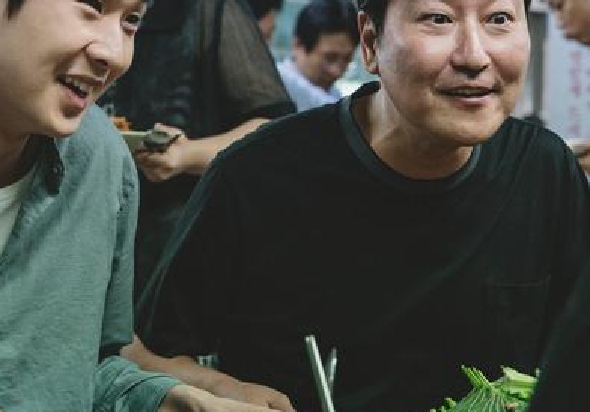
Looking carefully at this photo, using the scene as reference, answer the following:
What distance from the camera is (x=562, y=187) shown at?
2328 millimetres

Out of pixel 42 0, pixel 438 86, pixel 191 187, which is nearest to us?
pixel 42 0

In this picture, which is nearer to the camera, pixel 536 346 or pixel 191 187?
pixel 536 346

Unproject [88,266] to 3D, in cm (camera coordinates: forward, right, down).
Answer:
(189, -29, 8)

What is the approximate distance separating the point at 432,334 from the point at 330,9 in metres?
3.64

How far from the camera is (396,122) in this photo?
7.29ft

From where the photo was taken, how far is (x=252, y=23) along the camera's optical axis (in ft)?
9.54

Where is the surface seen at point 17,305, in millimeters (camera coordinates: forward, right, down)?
(1775, -364, 131)

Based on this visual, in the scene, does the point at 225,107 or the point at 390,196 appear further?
the point at 225,107

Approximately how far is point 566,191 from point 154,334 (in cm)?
74

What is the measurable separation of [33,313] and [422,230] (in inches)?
27.0

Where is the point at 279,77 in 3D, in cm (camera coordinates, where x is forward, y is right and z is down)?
(293, -3, -28)

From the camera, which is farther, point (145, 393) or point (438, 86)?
point (438, 86)

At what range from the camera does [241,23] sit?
288 cm

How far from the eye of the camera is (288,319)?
7.17 feet

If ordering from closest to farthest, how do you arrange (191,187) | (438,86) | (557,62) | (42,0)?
(42,0), (438,86), (191,187), (557,62)

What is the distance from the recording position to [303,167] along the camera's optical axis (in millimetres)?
2255

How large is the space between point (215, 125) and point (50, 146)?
3.55 ft

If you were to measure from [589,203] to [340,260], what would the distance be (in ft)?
1.51

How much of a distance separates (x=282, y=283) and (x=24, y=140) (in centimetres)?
56

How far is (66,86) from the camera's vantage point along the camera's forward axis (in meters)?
1.71

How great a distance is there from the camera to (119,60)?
172cm

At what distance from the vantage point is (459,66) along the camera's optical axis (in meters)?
2.14
